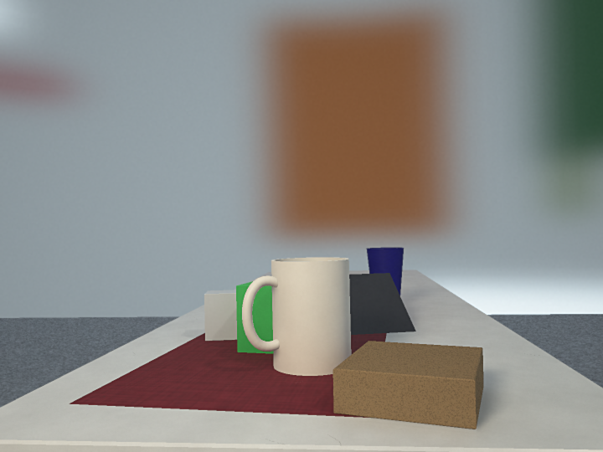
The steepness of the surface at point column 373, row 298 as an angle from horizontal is 32 degrees.
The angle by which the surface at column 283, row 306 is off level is 90 degrees.
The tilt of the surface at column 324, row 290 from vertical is 0 degrees.
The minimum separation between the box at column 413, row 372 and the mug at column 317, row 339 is 3.1cm.
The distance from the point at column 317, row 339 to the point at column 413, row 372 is 14.0cm.
